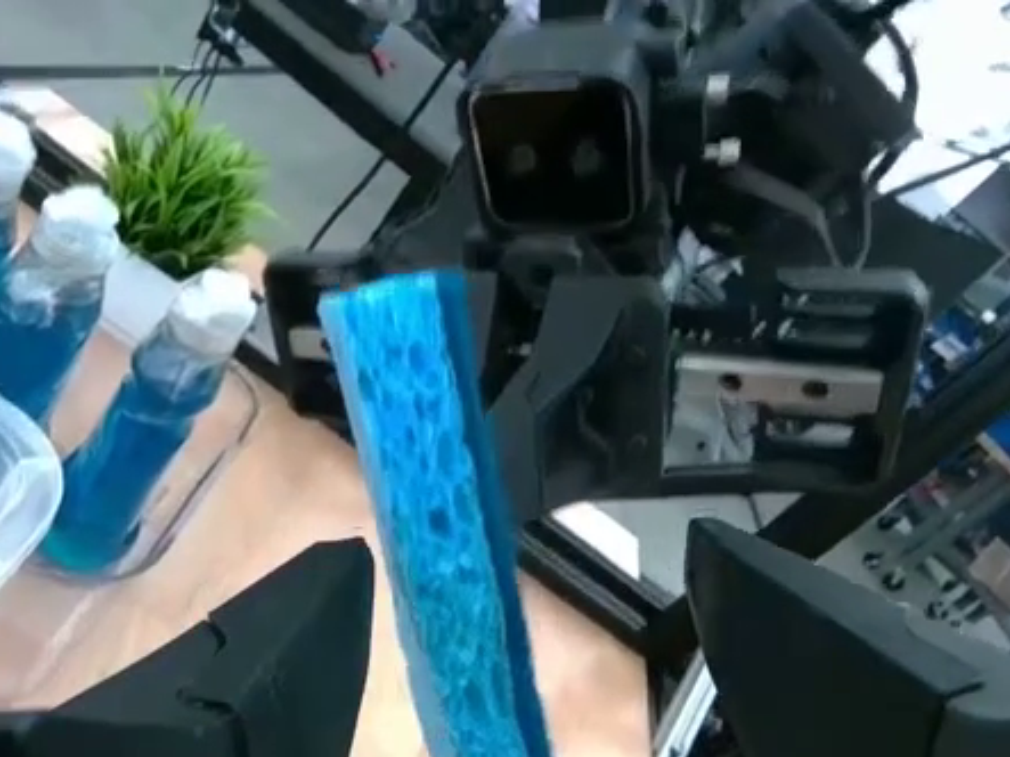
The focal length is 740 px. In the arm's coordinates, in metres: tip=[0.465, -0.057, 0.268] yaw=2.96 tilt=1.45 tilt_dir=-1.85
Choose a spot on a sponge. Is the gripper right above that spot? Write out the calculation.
Sponge: pixel (395, 322)
Going straight down, the gripper lands: below the image
Offset right in the image ≈ -0.034 m
Offset up in the image ≈ 0.008 m
Image right, in the arm's axes = (cos(yaw), sin(yaw)) = (cos(2.96), sin(2.96)) = (-0.984, 0.181)
Image up, in the arm's axes = (-sin(yaw), cos(yaw)) = (-0.181, -0.984)
Move = offset right × image right + offset up × image up = -0.034 × (-0.984, 0.181) + 0.008 × (-0.181, -0.984) = (0.032, -0.014) m
Goal = tip + move = (0.465, -0.057) + (0.032, -0.014) = (0.497, -0.071) m
Distance to move = √(0.032² + (-0.014)²) = 0.035 m
Lined up (within 0.02 m)? 0.035 ≥ 0.02, so no
